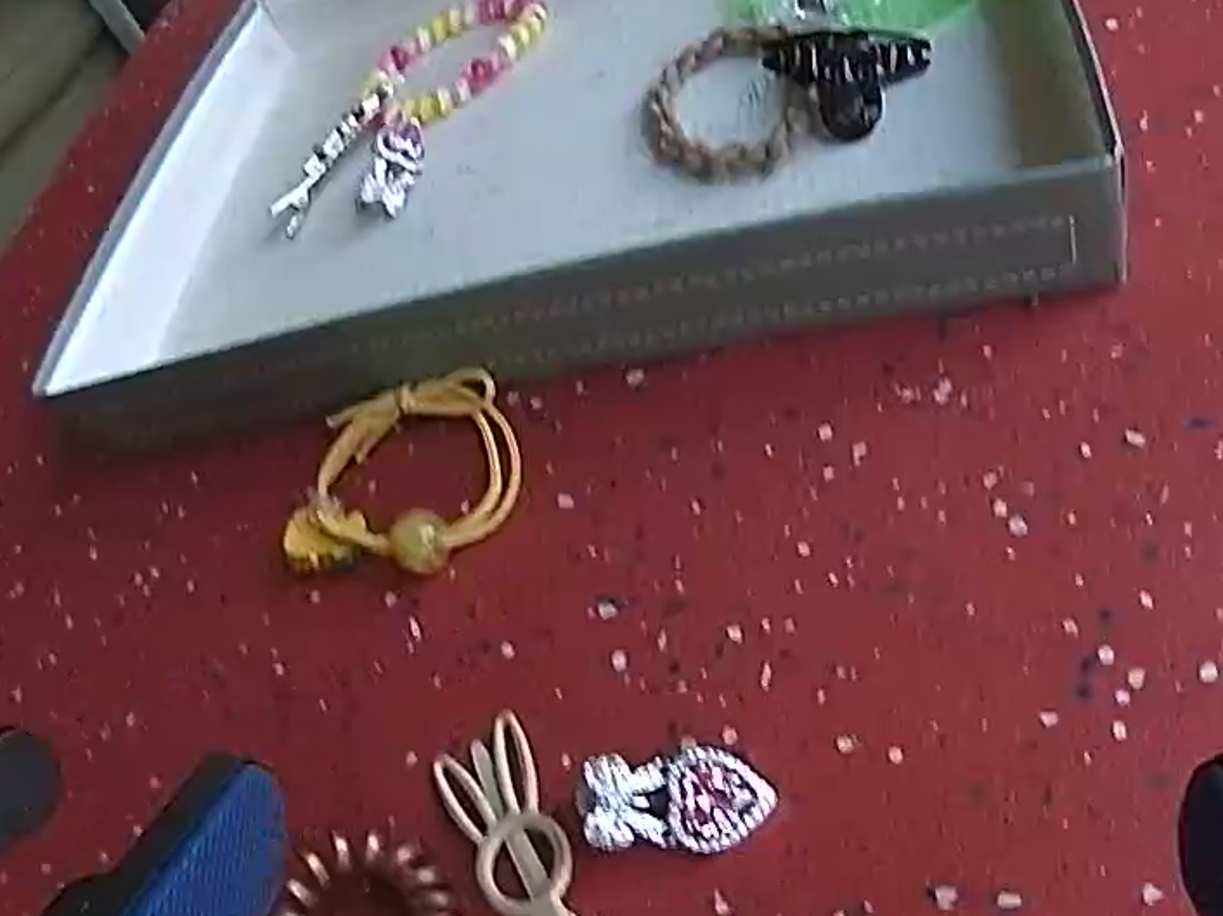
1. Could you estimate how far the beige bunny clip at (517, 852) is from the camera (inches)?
7
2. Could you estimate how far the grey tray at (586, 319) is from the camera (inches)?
9
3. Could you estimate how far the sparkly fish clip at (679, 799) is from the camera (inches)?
7
